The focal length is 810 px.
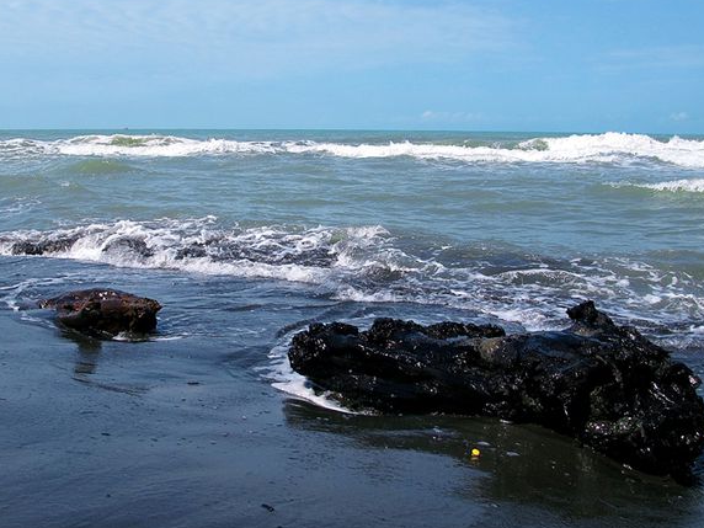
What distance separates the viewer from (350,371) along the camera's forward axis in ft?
18.8

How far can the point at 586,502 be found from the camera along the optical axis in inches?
164

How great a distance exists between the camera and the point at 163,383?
576 centimetres

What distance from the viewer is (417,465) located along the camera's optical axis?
14.8 ft

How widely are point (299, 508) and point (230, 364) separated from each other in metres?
2.81

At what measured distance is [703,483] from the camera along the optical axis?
4.50 m

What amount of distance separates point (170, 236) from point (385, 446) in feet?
29.0

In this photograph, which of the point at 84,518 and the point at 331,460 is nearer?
the point at 84,518

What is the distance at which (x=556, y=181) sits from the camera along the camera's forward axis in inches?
898

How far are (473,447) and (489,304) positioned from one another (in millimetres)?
4373

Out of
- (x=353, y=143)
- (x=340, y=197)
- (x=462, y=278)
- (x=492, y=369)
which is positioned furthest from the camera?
(x=353, y=143)

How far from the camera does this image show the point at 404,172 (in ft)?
84.5

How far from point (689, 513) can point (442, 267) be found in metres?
7.11

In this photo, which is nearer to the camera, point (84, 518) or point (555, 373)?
point (84, 518)

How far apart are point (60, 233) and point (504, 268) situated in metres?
7.35

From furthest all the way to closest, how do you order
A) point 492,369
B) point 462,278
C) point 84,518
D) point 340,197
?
1. point 340,197
2. point 462,278
3. point 492,369
4. point 84,518

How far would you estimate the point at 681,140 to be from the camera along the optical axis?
48401 millimetres

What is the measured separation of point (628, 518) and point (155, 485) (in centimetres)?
226

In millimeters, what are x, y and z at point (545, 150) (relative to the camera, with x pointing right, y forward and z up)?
(9014, 38881, 5296)

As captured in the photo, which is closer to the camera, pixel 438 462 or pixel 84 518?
pixel 84 518

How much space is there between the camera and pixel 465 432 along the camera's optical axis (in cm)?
511

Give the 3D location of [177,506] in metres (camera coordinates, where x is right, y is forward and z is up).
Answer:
(-0.79, 3.63, -1.10)

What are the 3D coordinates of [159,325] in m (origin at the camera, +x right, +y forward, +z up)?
(-1.85, 7.71, -0.59)
